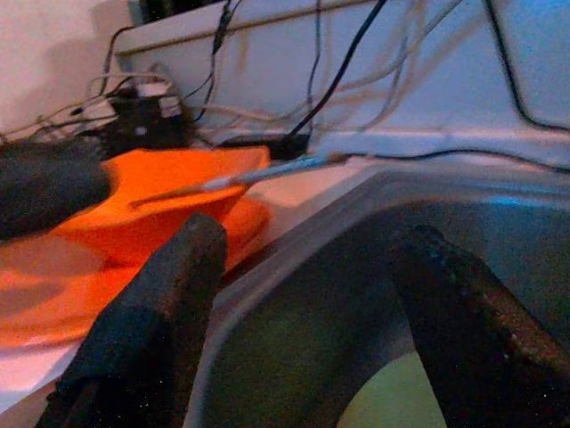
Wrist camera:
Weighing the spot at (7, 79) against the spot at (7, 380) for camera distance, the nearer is the spot at (7, 380).
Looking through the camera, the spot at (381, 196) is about 379 mm away.
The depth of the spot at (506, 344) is 60 mm.
